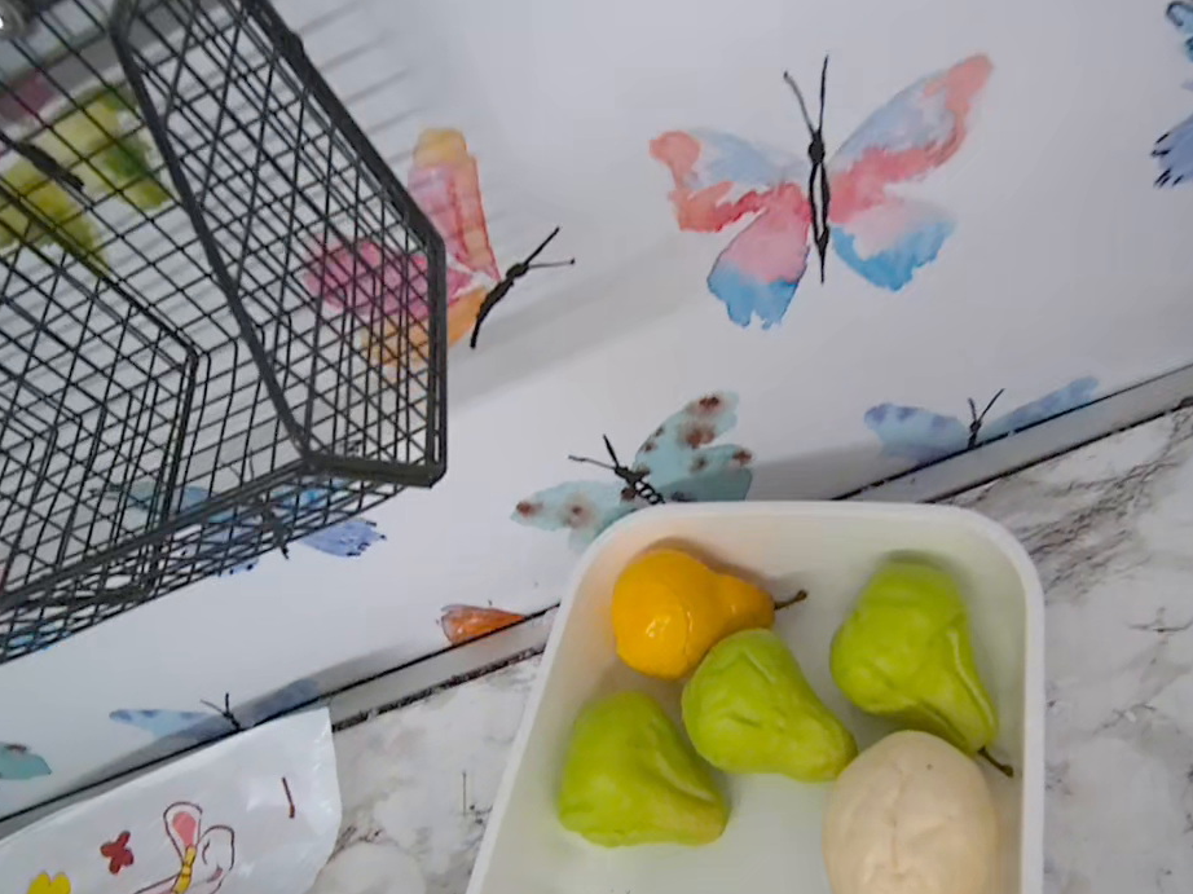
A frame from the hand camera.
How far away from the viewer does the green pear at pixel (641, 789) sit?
41.9 cm

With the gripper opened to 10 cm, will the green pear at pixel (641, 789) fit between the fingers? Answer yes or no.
Yes

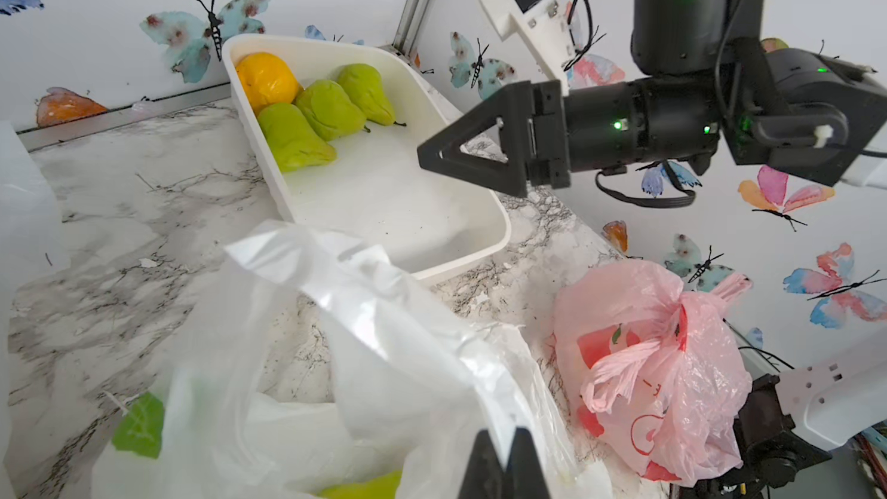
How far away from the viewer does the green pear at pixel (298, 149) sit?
44.4 cm

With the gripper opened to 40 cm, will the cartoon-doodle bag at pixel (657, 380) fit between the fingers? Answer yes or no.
Yes

